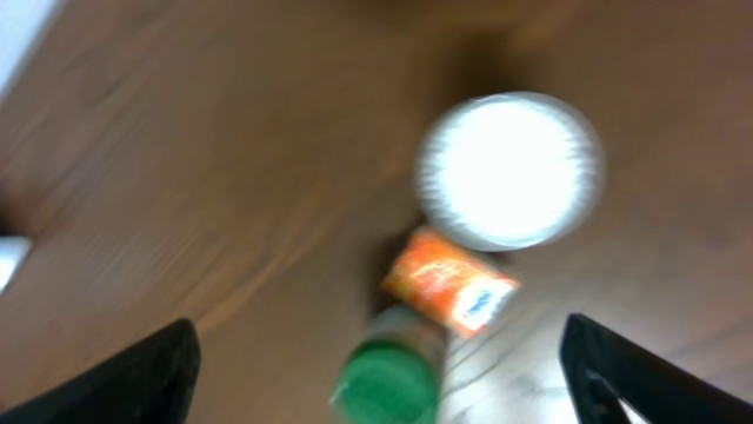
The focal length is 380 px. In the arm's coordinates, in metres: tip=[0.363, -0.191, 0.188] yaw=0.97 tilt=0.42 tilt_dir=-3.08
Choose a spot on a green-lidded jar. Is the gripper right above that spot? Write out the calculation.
Green-lidded jar: at (388, 389)
Where the gripper would land: (442, 237)
Offset right in the image: about -0.024 m
Offset up in the image: about -0.080 m
Image right, in the arm's axes = (cos(yaw), sin(yaw)) = (cos(0.97), sin(0.97)) = (0.565, 0.825)
Image up, in the arm's axes = (-sin(yaw), cos(yaw)) = (-0.825, 0.565)
Move = offset right * image right + offset up * image up = -0.024 * (0.565, 0.825) + (-0.080) * (-0.825, 0.565) = (0.052, -0.065) m
Target = tip + move = (0.363, -0.191) + (0.052, -0.065) = (0.415, -0.256) m
Distance to move = sqrt(0.052^2 + (-0.065)^2) = 0.083 m
Lined up (within 0.02 m)? 0.083 >= 0.02, so no
